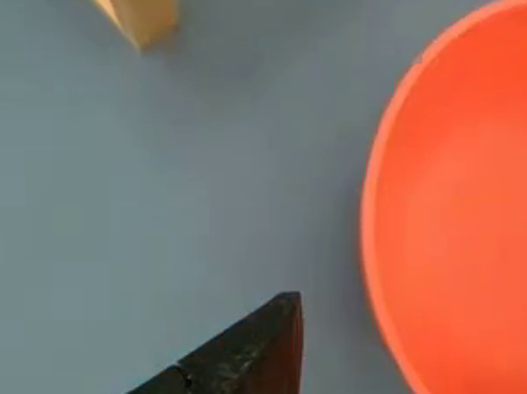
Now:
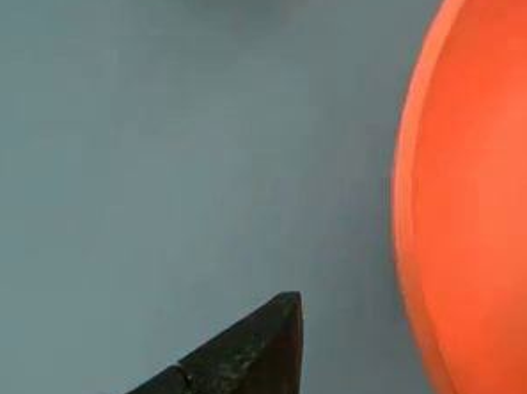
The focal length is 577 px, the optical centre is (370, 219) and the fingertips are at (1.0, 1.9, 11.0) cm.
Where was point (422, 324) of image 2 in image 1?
[389, 327]
